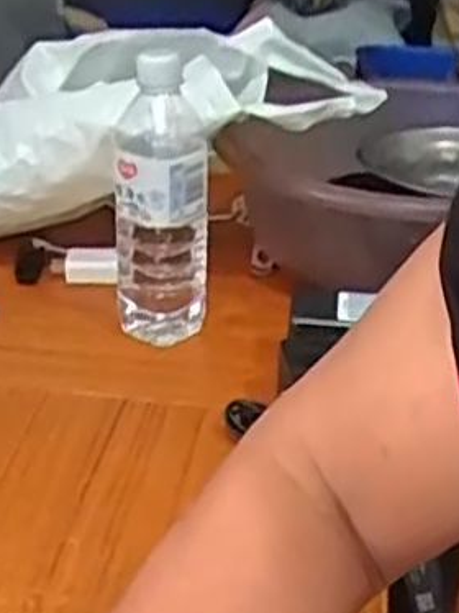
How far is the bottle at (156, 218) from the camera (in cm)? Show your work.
Opposite edges: (161, 52), (161, 347)
Actual size ≈ 22.3 cm
Apparent size = 347 - 52 = 295 px
Focal length ≈ 960 px
Depth = focal length · actual size / apparent size = 960 · 22.3 / 295 = 72.6 cm
